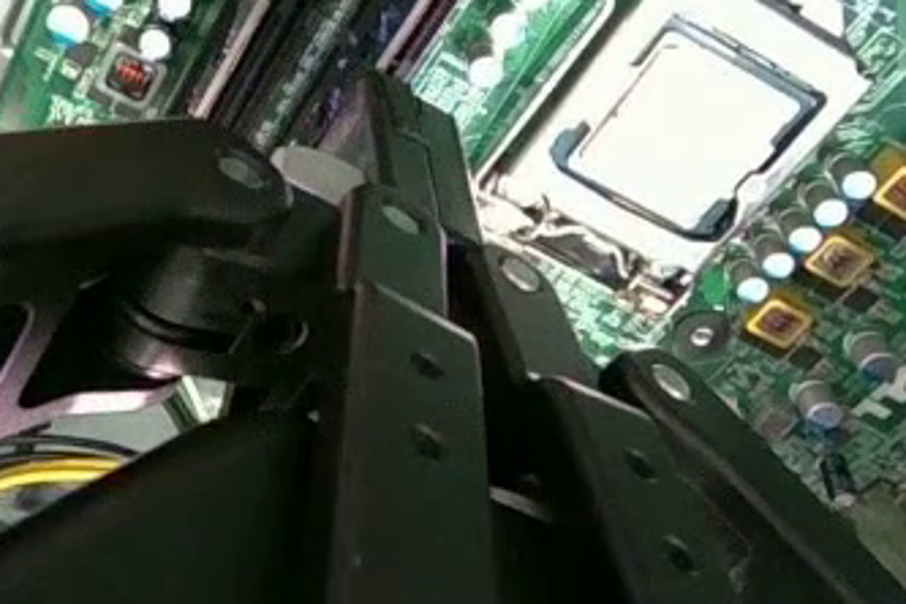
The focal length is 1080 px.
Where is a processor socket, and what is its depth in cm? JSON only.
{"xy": [703, 93], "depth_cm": 19.8}
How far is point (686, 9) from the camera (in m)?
0.190
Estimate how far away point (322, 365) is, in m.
0.095
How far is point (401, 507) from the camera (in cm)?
7.7
